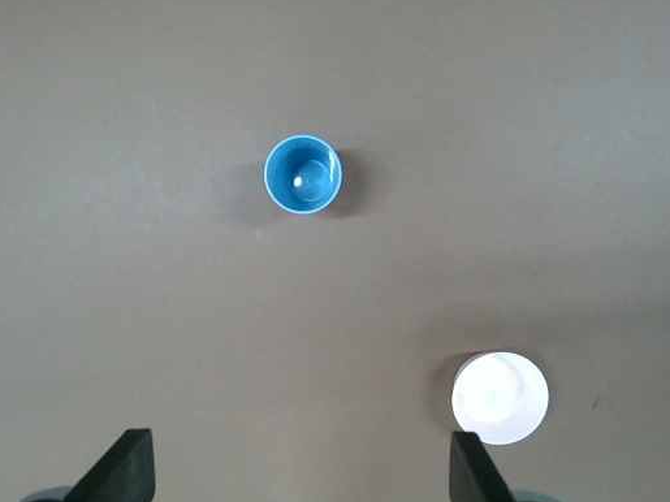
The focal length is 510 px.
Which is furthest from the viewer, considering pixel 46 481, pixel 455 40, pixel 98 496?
pixel 46 481

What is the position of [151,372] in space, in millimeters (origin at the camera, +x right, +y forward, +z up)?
(-244, 661, -162)

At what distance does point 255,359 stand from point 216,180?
0.238m

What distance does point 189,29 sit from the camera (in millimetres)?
634

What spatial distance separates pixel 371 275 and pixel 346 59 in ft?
0.888

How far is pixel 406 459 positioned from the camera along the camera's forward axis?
0.661 m

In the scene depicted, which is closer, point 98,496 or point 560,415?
point 98,496

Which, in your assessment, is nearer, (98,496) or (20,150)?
(98,496)

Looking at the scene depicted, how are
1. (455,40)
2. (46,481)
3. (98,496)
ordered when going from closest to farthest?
(98,496), (455,40), (46,481)

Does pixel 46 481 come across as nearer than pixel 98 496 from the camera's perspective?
No

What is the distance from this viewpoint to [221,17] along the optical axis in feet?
2.075

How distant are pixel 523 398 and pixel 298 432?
0.296 metres

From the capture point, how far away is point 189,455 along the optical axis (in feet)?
2.188

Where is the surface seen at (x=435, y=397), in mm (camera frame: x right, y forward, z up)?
(131, 655, -192)

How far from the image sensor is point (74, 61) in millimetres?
639

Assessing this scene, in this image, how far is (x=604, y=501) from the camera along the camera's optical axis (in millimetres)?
658

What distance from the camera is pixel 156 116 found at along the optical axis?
641 mm

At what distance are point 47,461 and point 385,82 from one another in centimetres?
67.5

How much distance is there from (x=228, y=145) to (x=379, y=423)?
1.348ft

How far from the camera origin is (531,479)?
0.659 metres

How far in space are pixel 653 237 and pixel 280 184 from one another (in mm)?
474

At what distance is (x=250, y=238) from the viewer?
2.127ft

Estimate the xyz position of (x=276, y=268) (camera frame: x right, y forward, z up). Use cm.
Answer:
(-7.6, 65.0, -2.3)
